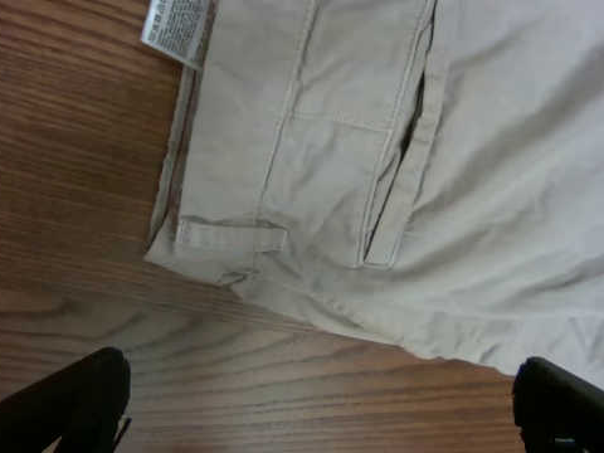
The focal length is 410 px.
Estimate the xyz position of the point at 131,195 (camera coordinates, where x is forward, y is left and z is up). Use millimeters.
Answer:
(226, 92, 17)

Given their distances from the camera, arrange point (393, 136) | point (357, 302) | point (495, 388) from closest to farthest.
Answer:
point (393, 136) < point (357, 302) < point (495, 388)

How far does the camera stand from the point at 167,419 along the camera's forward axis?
25.9 centimetres

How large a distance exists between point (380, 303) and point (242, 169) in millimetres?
103

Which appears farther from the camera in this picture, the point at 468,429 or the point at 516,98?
the point at 468,429

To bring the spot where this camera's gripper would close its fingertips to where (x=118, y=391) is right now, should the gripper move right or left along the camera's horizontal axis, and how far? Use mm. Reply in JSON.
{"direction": "left", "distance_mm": 46}

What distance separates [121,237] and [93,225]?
0.015 meters

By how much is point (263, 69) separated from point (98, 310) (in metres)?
0.163

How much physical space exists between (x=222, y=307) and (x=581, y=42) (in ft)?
0.829

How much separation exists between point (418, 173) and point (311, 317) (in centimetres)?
10.4

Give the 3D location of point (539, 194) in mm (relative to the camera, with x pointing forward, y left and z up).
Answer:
(228, -137, 19)

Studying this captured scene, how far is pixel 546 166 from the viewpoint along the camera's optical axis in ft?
0.731

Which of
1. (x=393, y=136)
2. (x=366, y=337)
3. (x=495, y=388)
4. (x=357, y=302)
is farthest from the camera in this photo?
(x=495, y=388)

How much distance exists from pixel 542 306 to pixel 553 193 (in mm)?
67

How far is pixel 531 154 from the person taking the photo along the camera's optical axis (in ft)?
0.713

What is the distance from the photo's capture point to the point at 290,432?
0.899ft

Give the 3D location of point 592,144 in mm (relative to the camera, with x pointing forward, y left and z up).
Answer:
(227, -169, 48)

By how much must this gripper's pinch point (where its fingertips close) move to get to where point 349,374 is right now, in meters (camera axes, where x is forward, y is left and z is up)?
(0.176, -0.027, -0.065)

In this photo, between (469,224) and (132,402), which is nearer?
(469,224)

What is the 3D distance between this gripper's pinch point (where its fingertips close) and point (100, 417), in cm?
4.7

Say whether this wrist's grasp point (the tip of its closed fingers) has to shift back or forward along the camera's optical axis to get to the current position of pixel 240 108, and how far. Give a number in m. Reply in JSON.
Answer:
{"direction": "forward", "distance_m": 0.085}

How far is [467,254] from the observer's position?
0.723 feet

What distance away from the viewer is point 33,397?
0.070 meters

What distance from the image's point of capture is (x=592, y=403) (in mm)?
67

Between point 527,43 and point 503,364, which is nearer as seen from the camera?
point 527,43

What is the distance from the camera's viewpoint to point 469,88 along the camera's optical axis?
0.203 m

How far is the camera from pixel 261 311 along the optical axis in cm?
25.2
